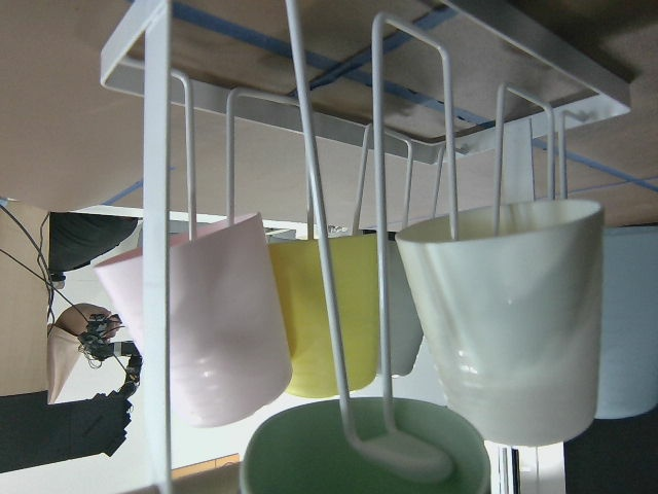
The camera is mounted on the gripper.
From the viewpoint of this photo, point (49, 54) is 0.204 m away.
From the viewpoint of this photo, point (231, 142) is 0.223 m away.
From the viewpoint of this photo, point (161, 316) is 0.143 m away.
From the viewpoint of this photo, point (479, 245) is 0.153 m away.
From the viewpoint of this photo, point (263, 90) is 0.247 m away.
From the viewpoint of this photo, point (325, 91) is 0.251 m away.
